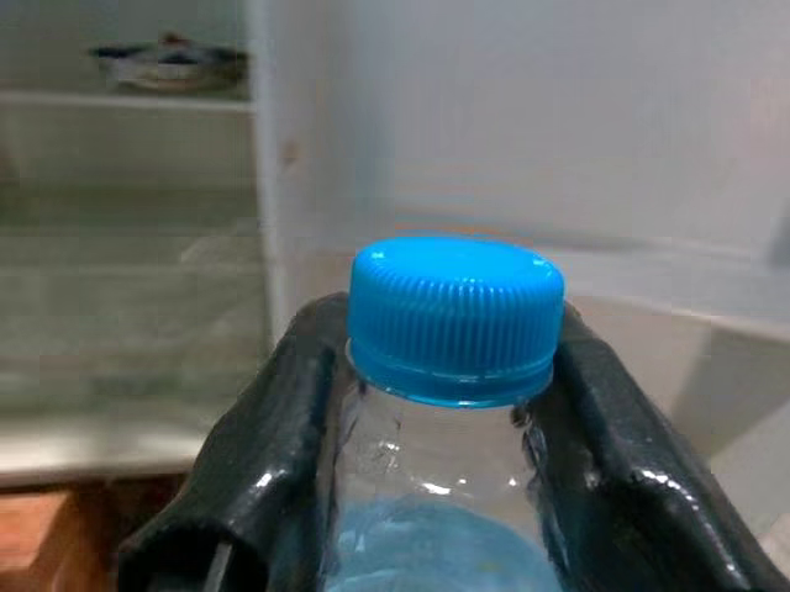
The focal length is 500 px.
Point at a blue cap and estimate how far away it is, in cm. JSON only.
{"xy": [457, 317], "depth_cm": 6.1}
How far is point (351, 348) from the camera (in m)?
0.072
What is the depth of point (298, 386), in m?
0.063
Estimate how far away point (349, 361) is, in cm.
7.2
